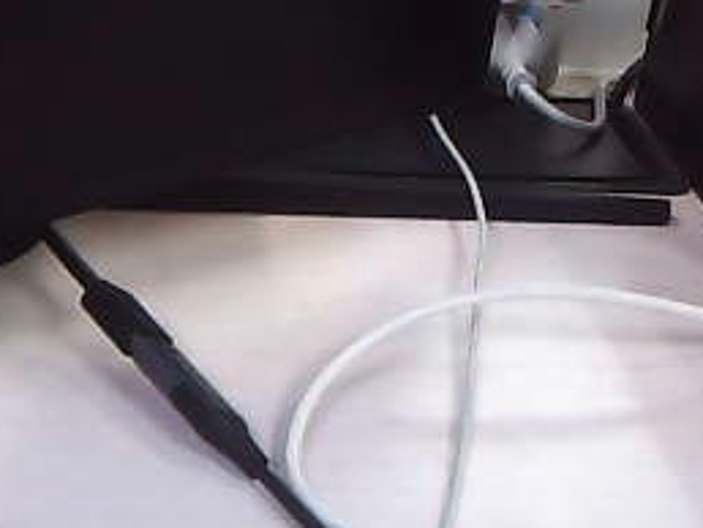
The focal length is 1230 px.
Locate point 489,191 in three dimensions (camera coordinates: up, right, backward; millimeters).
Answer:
(30, 58, -530)

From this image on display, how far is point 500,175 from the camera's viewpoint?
546 mm

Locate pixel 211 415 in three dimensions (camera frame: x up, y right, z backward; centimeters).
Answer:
(-4.5, -4.1, -36.1)

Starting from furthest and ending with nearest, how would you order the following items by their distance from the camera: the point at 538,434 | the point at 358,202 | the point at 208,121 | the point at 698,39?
1. the point at 698,39
2. the point at 358,202
3. the point at 208,121
4. the point at 538,434

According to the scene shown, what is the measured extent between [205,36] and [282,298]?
3.90 inches

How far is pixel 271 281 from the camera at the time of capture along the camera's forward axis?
46.0cm

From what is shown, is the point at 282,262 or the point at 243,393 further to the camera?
the point at 282,262

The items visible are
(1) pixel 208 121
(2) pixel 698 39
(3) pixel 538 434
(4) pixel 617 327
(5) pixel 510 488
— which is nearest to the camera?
(5) pixel 510 488

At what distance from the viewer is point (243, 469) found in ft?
1.163

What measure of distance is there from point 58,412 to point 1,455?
27mm

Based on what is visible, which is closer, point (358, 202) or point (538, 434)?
point (538, 434)

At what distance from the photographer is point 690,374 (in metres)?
0.428

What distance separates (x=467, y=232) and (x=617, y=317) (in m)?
0.079

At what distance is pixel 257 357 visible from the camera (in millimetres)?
413

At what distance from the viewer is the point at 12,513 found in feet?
1.094

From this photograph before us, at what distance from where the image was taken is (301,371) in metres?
0.409

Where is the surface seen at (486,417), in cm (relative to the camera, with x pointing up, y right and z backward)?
(-4.9, 4.3, -39.4)

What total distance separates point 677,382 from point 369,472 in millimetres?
123

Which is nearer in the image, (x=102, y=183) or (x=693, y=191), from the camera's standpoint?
(x=102, y=183)

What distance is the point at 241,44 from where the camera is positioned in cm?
41.3

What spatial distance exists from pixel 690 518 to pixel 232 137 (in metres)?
0.197

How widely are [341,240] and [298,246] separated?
0.059 feet

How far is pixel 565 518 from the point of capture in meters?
0.353
